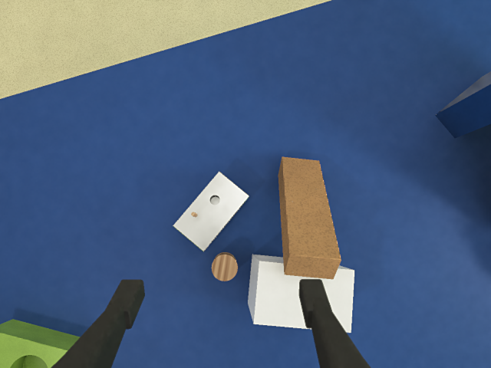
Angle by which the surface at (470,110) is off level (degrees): 90°
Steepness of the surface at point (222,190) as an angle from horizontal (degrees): 0°
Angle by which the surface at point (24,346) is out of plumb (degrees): 90°
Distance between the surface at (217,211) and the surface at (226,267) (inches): 2 inches
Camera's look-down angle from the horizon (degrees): 82°
